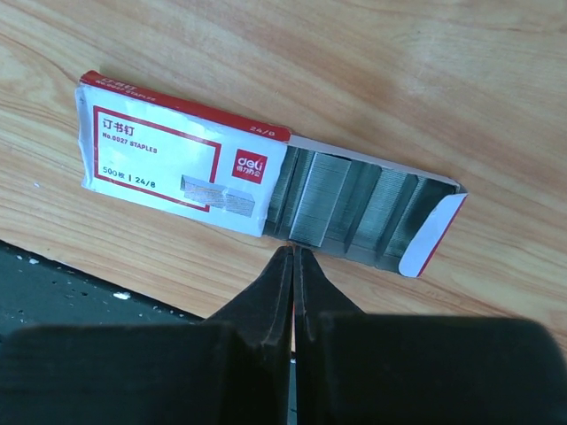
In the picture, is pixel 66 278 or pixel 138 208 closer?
pixel 138 208

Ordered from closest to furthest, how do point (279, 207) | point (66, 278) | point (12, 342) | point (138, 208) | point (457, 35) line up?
point (12, 342)
point (457, 35)
point (279, 207)
point (138, 208)
point (66, 278)

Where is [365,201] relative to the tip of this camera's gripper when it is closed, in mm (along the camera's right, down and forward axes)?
(31, -21, -17)

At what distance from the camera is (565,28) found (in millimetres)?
102

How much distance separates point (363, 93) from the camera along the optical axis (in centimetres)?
11.9

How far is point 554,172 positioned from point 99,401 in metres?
0.142

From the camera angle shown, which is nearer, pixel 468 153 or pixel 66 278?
pixel 468 153

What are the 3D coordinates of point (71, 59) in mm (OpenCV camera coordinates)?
(-70, -51, 126)

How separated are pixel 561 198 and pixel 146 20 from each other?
0.486ft

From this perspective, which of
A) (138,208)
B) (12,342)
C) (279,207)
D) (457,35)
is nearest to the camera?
(12,342)

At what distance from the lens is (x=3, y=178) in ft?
0.510

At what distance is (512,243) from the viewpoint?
0.139 metres

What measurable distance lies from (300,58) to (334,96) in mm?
16

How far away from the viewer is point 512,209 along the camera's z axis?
132mm

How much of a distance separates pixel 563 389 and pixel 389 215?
106 mm

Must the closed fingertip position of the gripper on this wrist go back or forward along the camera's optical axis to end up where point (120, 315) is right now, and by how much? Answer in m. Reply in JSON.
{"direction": "forward", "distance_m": 0.037}

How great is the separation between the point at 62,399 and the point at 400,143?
0.382 ft

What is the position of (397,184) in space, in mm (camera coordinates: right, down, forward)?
(39, -9, 128)

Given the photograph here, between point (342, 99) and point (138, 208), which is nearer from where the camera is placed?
point (342, 99)

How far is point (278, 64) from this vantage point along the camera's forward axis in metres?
0.118

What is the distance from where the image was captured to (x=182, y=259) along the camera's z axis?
165mm

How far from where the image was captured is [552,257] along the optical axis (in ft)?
0.457

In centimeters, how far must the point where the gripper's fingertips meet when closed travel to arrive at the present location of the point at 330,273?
2.4

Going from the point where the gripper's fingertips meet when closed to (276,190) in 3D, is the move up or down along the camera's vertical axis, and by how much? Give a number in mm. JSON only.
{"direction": "up", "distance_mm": 25}

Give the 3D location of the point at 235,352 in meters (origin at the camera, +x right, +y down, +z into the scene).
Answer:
(-0.005, 0.015, 0.042)

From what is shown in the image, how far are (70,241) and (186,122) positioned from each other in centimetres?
8.9

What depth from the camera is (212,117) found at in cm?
12.1
